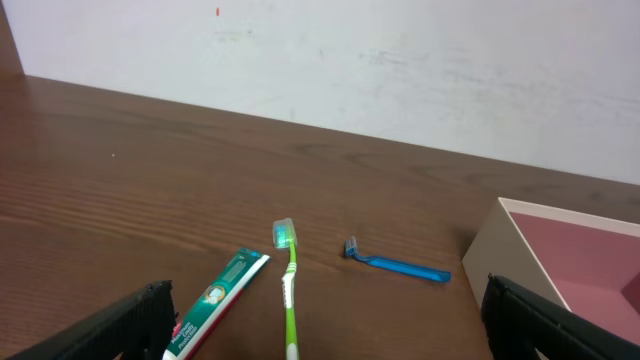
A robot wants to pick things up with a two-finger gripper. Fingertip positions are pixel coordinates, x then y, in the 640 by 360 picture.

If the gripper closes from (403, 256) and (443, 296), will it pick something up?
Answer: No

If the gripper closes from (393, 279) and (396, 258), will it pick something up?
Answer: Yes

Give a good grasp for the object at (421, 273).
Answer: [[411, 259], [416, 288]]

